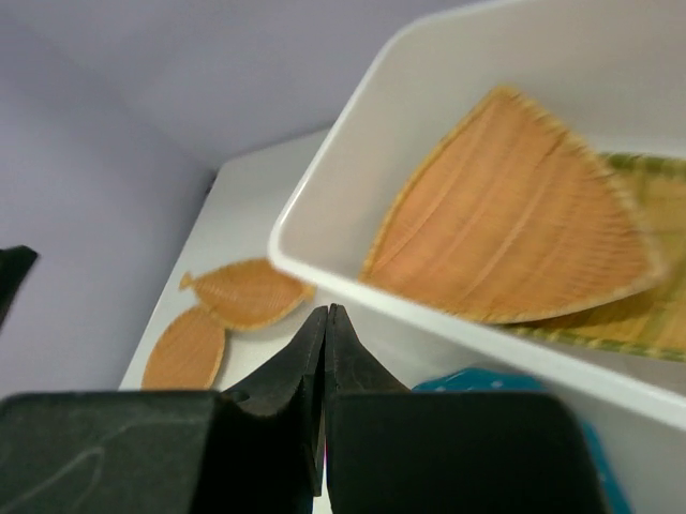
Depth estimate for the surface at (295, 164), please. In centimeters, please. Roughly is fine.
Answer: 73
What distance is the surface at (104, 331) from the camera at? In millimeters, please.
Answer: 770
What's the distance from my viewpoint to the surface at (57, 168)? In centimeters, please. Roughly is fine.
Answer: 72
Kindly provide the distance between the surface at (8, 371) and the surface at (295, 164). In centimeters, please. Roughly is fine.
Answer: 56
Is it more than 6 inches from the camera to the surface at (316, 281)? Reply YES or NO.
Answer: YES
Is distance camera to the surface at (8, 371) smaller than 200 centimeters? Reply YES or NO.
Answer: YES
